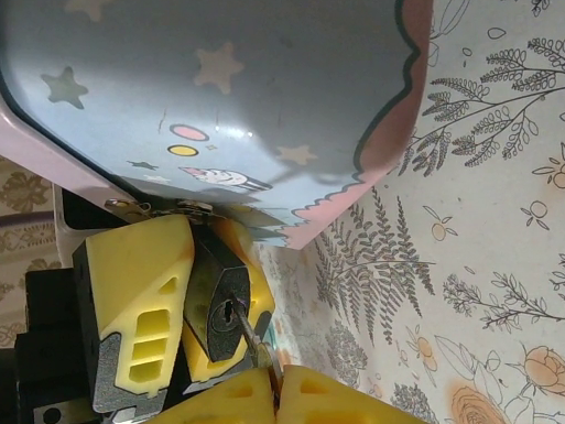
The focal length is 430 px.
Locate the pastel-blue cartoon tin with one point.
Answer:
(212,63)

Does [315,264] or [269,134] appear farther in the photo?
[315,264]

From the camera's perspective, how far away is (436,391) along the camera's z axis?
21.6 centimetres

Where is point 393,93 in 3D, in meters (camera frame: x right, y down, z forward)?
(0.016, -0.018, 0.065)

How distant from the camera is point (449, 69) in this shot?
16.2 centimetres

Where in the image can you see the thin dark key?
(248, 335)

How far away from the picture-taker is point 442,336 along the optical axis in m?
0.202

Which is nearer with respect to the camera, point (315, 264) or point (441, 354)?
point (441, 354)

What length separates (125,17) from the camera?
5.7cm

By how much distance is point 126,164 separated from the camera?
8.5 cm

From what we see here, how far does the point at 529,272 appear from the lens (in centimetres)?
14.8

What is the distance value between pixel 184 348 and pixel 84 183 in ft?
0.262

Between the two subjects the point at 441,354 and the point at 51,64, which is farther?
the point at 441,354

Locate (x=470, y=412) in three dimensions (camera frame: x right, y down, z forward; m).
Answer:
(0.086, 0.091, 0.193)

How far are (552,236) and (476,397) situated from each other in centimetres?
9.0

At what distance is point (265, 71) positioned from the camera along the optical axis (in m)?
0.061

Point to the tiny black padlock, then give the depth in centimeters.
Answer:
(209, 291), 12.0 centimeters

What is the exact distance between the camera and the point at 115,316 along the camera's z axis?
119 millimetres
